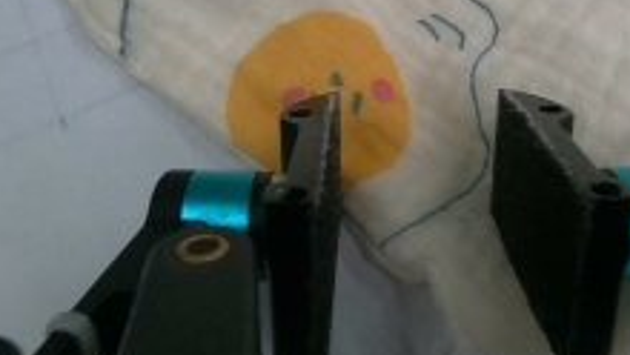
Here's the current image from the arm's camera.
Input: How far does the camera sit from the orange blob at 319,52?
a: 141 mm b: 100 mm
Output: b
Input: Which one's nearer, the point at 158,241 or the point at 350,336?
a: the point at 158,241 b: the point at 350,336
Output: a
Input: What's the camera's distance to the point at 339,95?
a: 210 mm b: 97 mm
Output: b
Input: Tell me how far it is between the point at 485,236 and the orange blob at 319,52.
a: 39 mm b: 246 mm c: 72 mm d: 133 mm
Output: a
